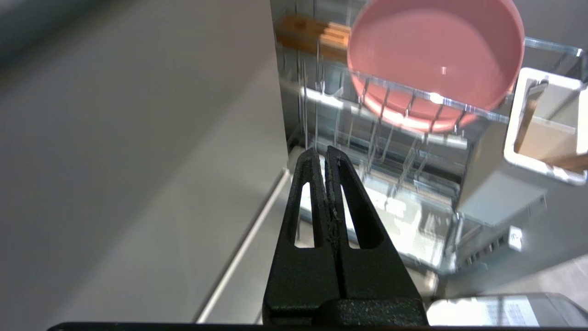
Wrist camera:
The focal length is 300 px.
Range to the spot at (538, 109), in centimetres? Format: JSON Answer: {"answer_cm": 39.1}
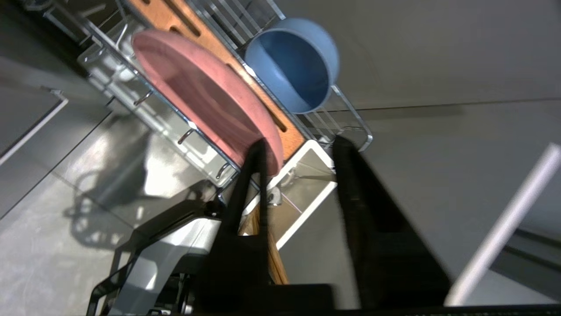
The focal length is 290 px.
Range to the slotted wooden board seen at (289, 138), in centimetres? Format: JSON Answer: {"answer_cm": 37.8}
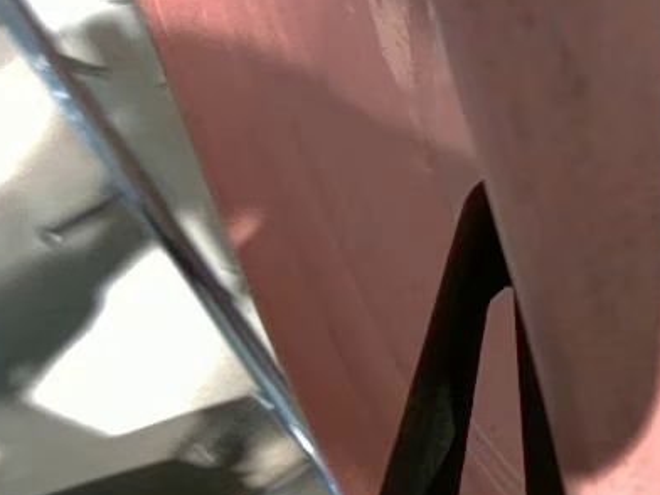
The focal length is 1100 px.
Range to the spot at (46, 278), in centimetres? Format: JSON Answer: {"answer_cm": 83.4}
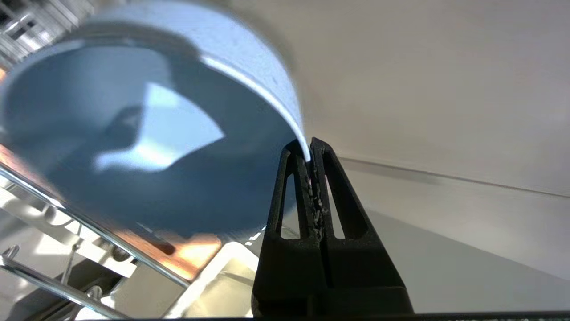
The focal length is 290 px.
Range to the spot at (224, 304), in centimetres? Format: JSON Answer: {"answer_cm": 29.7}
